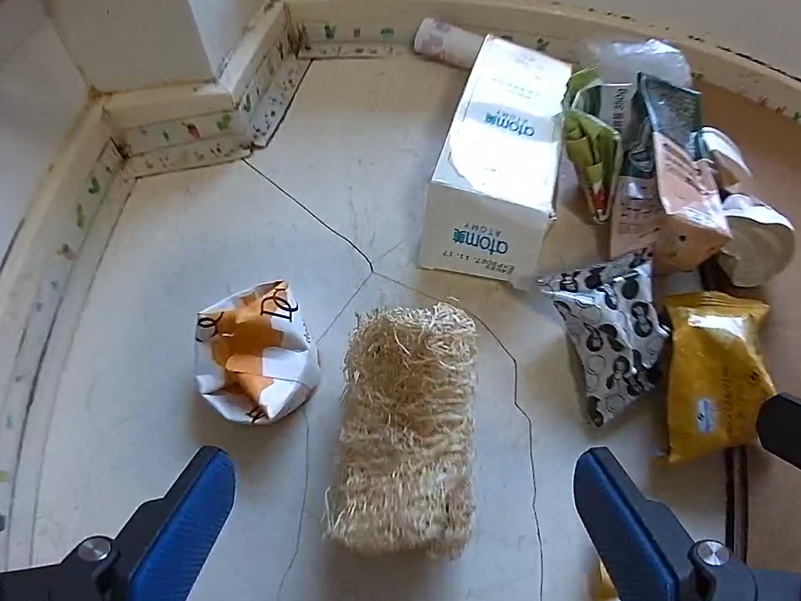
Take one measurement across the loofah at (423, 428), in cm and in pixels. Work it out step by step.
True size ≈ 4.3 cm
Edges: (340, 427), (473, 430)
Apparent size = √((473 - 340)² + (430 - 427)²) = 133 px
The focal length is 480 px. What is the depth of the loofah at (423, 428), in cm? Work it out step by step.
Depth = focal length × true size / apparent size = 480 × 4.3 / 133 = 15.5 cm
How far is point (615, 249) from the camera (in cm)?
20.6
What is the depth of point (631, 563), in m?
0.08
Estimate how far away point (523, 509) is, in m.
0.17
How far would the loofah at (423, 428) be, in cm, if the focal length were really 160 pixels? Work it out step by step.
Depth = focal length × true size / apparent size = 160 × 4.3 / 133 = 5.2 cm
